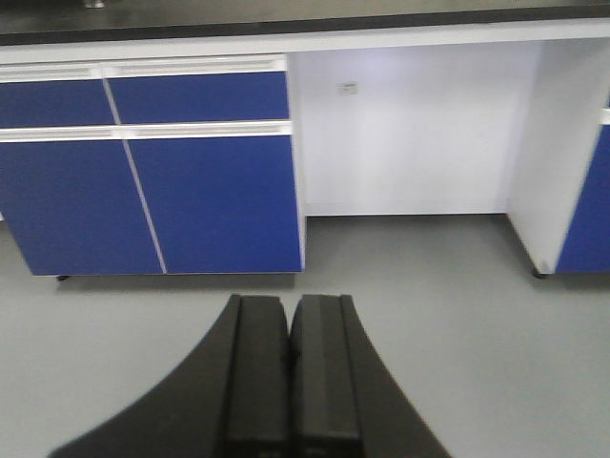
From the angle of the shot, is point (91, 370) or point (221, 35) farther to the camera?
point (91, 370)

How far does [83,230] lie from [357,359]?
1.09m

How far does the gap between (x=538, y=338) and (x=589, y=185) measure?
0.41m

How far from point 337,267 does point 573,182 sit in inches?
26.19

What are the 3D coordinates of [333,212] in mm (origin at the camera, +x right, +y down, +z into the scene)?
(130, 14, 1560)

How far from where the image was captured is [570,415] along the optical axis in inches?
41.43

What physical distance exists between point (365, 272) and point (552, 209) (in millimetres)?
533

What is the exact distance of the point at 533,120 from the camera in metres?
1.30

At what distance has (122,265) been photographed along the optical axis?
3.619ft

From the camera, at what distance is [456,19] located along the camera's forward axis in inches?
37.81

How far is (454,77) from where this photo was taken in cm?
130.4

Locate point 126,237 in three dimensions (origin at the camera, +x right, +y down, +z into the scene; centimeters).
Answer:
(-37.9, 6.6, 106.7)

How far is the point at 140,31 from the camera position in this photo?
3.275 ft

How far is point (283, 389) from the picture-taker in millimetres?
86

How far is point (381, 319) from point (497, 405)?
1.136ft

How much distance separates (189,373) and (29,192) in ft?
3.87

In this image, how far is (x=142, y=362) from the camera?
123.7 centimetres

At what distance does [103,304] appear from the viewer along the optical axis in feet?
4.40

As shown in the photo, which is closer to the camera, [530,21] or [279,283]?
[530,21]

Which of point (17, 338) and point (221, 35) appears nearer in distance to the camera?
point (221, 35)

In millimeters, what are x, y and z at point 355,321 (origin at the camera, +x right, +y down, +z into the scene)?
(14, 25, 106)
